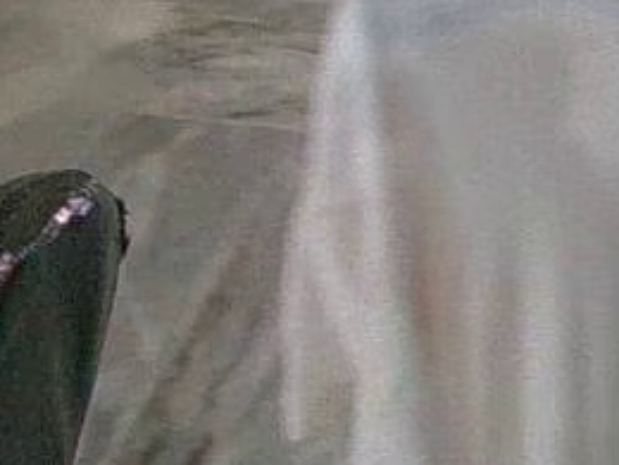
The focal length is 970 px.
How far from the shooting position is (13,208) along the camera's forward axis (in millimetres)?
90

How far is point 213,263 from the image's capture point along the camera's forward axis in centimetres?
119.3

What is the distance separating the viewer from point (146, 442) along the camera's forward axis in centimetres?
101.8

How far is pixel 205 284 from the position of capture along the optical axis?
1167 millimetres

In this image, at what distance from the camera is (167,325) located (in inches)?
44.38

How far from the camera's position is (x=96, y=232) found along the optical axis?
94 millimetres

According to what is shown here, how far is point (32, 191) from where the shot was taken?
0.315 ft
